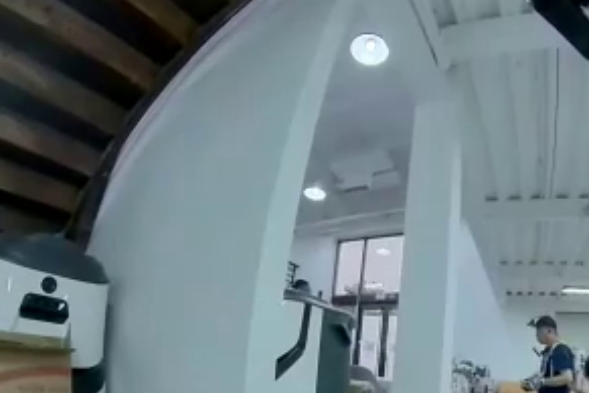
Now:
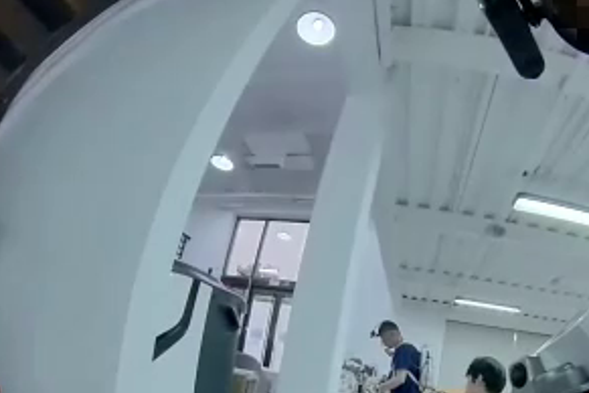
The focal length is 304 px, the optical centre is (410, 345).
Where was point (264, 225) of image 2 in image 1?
[363, 244]
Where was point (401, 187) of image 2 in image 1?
[488, 183]
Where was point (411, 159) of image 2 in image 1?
[492, 153]
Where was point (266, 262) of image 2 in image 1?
[370, 278]
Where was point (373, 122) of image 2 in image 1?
[446, 126]
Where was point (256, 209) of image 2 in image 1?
[353, 230]
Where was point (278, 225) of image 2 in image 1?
[376, 242]
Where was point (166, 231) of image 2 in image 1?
[273, 264]
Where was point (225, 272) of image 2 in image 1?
[334, 293]
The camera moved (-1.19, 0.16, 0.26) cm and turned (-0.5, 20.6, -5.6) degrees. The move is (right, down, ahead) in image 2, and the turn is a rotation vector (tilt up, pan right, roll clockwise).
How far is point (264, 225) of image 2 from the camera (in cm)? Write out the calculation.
Match in image 1: (363, 244)
Lens distortion: too large to triangulate
Estimated depth ≈ 568.2 cm
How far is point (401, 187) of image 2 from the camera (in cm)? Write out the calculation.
Match in image 1: (488, 183)
Lens distortion: too large to triangulate
Estimated depth ≈ 279.8 cm
